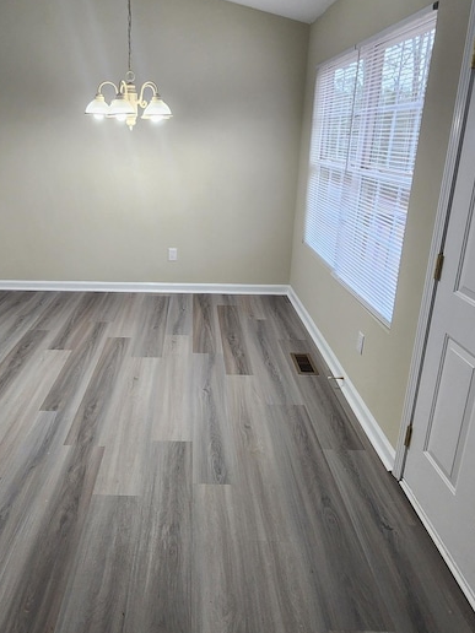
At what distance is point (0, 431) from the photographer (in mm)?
2179

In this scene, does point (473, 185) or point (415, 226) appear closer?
point (473, 185)

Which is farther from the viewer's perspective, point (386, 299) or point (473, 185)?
point (386, 299)

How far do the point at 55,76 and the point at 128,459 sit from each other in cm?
332

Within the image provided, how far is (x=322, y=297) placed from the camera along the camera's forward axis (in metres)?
3.29

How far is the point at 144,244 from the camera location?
13.0 ft

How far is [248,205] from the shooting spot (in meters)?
3.93

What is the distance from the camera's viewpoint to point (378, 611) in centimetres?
163

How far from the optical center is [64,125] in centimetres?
338

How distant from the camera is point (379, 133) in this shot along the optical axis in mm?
2232

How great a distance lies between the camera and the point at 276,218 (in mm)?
4034

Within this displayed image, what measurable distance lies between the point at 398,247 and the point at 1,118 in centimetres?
357

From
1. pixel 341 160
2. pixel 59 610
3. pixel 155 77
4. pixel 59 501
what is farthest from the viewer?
pixel 155 77

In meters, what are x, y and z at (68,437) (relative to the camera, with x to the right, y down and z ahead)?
(-0.94, 0.64, 2.20)

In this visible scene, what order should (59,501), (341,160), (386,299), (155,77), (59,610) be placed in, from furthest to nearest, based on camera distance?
(155,77)
(341,160)
(386,299)
(59,501)
(59,610)

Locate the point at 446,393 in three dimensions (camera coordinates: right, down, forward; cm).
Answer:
(80, 27, 179)

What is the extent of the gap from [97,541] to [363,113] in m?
2.63

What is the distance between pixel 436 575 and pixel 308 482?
0.55 metres

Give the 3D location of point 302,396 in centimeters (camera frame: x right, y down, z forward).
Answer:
(38, 47, 273)

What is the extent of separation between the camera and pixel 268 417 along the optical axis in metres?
2.51

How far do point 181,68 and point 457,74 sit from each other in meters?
2.61

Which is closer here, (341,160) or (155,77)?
(341,160)

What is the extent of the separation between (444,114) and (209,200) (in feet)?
8.26
